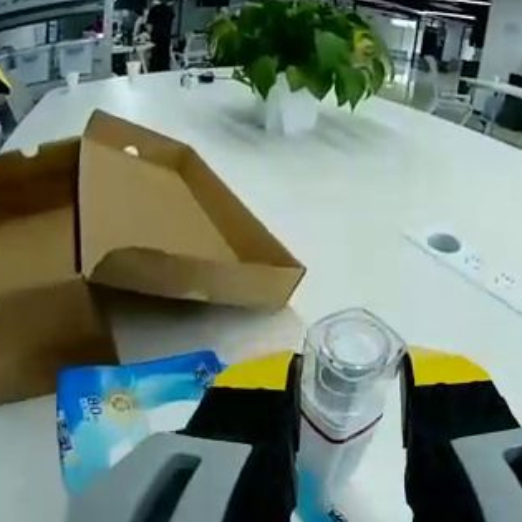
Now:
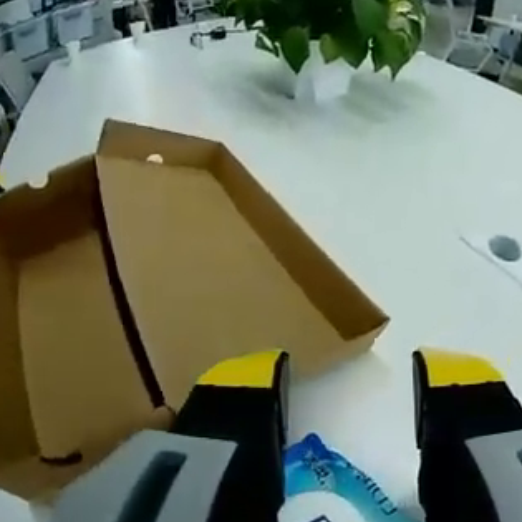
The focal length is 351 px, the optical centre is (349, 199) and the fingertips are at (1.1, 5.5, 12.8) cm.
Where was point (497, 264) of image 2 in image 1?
[435, 255]
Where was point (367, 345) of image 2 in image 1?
[289, 293]
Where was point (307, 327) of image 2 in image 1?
[237, 276]
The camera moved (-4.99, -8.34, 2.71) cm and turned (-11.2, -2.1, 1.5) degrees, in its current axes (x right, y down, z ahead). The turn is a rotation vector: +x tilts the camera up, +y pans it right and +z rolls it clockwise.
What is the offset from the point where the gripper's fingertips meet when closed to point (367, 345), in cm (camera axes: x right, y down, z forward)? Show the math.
Match in image 1: (289, 293)
Lens distortion: small
Corrected for the turn = (289, 293) rotated by (11.2, 2.1, -1.5) degrees = (305, 223)
Disparity in y = 223 - 345 = -122 px
Pixels from centre = 223 - 199 = 24 px
Depth = (focal length * move down - pixels from centre * move ahead) / disparity = (351 * (-8.34) - 24 * 2.71) / (-122) = (-2927.34 - 65.04) / (-122) = -2992.38 / (-122) = 24.5 cm
Right of the camera ≈ 1.3 cm
Down from the camera ≈ 11.0 cm
From the fingertips = (right, down, depth) - fingertips = (1.3, 11.0, 24.5) - (1.1, 5.5, 12.8) = (0.2, 5.5, 11.7) cm
Is that point where the fingertips would close? no
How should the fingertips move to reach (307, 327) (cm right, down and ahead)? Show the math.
Match in image 1: (237, 276)
Lens distortion: small
Corrected for the turn = (237, 276) rotated by (11.2, 2.1, -1.5) degrees = (255, 208)
Disparity in y = 208 - 327 = -119 px
Pixels from centre = 208 - 199 = 9 px
Depth = (focal length * move down - pixels from centre * move ahead) / disparity = (351 * (-8.34) - 9 * 2.71) / (-119) = (-2927.34 - 24.39) / (-119) = -2951.73 / (-119) = 24.8 cm
Right of the camera ≈ -3.2 cm
Down from the camera ≈ 9.6 cm
From the fingertips = (right, down, depth) - fingertips = (-3.2, 9.6, 24.8) - (1.1, 5.5, 12.8) = (-4.3, 4.1, 12.0) cm
Is that point where the fingertips would close? no
